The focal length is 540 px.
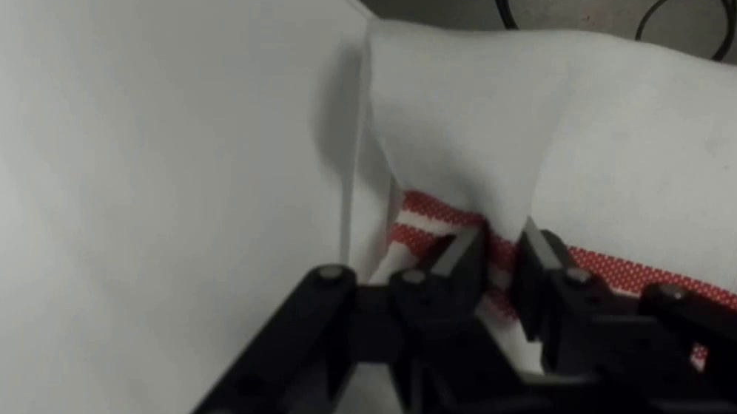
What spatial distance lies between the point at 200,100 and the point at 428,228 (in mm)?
83

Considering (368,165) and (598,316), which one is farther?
(368,165)

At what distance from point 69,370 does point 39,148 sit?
0.248 feet

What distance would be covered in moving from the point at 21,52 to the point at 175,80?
0.049 meters

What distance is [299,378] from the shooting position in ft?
0.307

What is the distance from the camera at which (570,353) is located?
0.120m

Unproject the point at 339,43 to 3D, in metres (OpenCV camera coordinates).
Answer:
(-0.009, -0.051, 0.169)

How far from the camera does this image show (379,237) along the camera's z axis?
0.179 meters

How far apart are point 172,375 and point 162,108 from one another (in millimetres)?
90

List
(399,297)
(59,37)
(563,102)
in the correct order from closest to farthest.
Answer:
(399,297), (563,102), (59,37)

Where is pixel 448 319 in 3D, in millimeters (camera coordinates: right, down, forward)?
(16, 22, 108)

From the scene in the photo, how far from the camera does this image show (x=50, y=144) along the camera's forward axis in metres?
0.179

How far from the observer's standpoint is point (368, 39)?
0.157 metres

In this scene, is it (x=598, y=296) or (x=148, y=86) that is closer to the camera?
(x=598, y=296)

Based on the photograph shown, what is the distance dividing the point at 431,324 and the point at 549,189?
70mm

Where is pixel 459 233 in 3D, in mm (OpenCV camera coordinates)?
(27, 8, 157)

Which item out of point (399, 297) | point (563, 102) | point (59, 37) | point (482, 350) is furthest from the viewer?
point (59, 37)

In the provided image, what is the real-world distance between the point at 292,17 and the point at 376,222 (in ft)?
0.230

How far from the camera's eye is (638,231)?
0.501ft

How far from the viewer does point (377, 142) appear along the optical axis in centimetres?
16.7

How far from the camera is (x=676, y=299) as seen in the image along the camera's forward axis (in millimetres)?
118

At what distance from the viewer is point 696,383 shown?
8.7 cm
